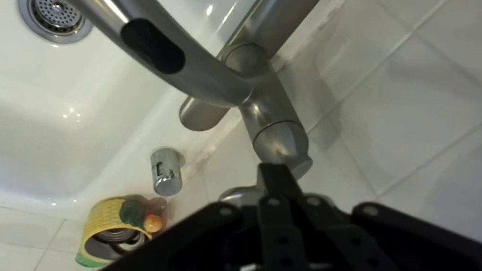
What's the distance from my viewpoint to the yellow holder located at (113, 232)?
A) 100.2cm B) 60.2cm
B)
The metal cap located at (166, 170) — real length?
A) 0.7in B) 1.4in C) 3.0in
C)
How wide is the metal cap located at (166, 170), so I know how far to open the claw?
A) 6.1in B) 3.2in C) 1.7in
C)
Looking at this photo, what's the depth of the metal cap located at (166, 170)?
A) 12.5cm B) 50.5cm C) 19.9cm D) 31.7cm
B)
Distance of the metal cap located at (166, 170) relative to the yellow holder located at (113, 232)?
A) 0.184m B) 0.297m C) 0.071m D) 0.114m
A)
